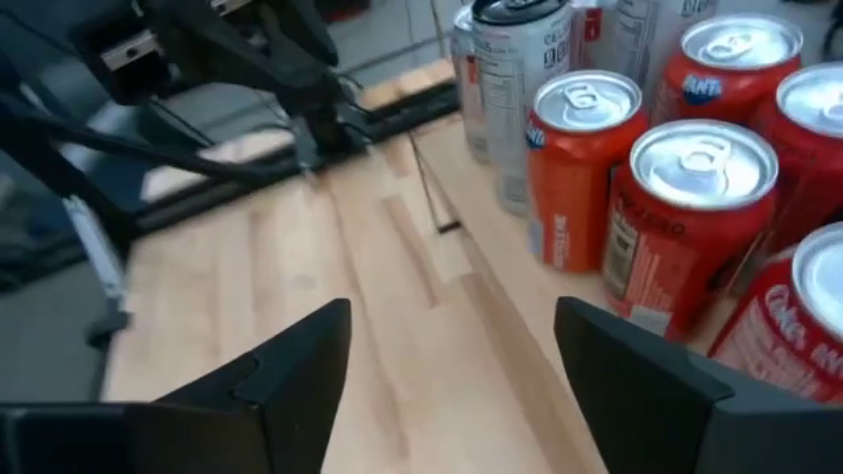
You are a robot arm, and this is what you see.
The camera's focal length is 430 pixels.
Question: Which way should the camera pan to bring the red can at (692,203) to the middle of the frame: left or right?
Answer: right

Question: If each object's y is its pixel distance from the top edge of the image, which is farther from zero, the silver Diet Coke can at (522,26) or the red can at (692,203)?
Answer: the red can

Question: Dragging a cursor across the photo from the right edge to the left edge, which would it pass first, the red can at (692,203) or the silver Diet Coke can at (522,26)?
Answer: the red can

